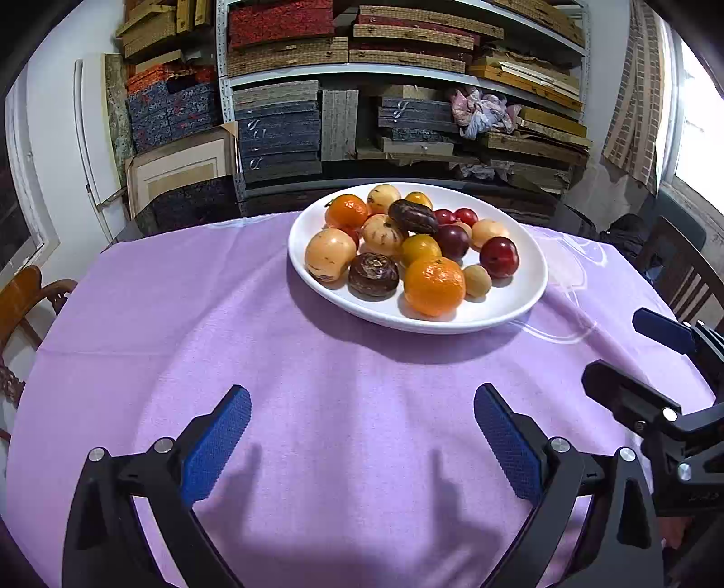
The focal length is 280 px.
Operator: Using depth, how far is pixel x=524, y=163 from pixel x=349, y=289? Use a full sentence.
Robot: In the real scene, pixel x=524, y=163 and pixel x=349, y=289 are separated by 55.9 in, point to point.
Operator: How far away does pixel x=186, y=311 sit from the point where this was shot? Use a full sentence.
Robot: The camera depth at pixel x=186, y=311 is 9.0 in.
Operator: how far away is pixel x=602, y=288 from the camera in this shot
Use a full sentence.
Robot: From the viewpoint of this photo, pixel x=602, y=288 is 10.4 in away.
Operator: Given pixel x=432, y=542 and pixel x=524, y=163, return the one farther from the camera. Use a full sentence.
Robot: Given pixel x=432, y=542 and pixel x=524, y=163, the farther one from the lens is pixel x=524, y=163.
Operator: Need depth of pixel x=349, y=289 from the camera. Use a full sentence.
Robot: Pixel x=349, y=289 is at a depth of 9.2 in.
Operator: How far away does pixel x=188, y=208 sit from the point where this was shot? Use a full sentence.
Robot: Seen from the camera, pixel x=188, y=208 lies at a depth of 16.4 in.
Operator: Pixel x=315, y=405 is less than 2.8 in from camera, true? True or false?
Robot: false
